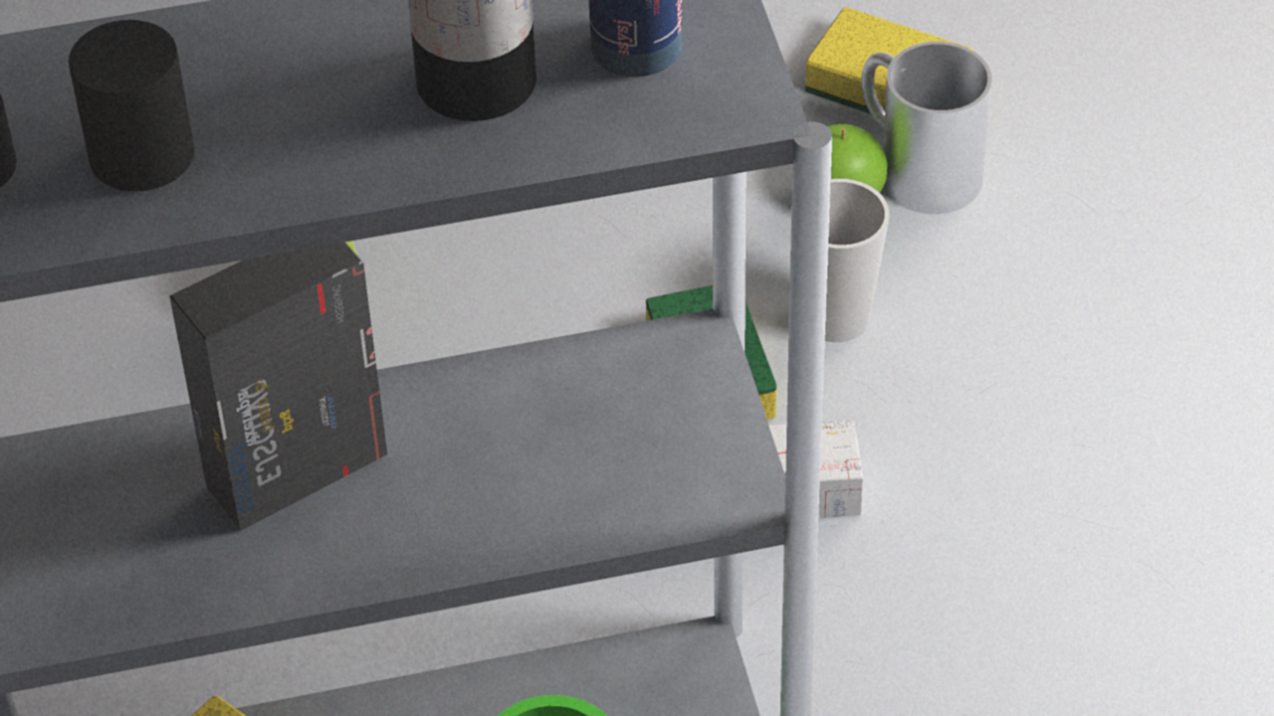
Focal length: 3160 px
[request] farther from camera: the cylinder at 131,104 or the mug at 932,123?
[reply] The mug.
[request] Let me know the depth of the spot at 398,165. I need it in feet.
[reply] About 5.0 ft.
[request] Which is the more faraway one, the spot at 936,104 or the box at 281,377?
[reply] The spot at 936,104.
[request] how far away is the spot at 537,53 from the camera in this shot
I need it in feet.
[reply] About 5.2 ft.
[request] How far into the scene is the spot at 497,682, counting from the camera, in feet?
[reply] About 6.8 ft.
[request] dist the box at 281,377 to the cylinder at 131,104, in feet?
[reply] About 0.9 ft.
